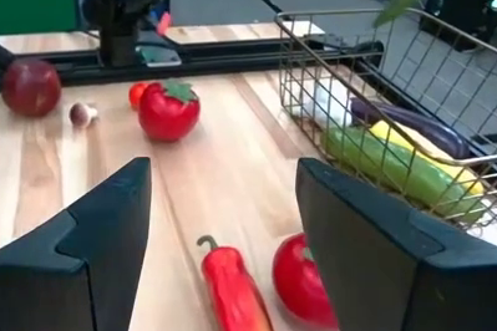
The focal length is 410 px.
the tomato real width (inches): 3
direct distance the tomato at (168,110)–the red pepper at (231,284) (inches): 8
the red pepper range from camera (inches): 11
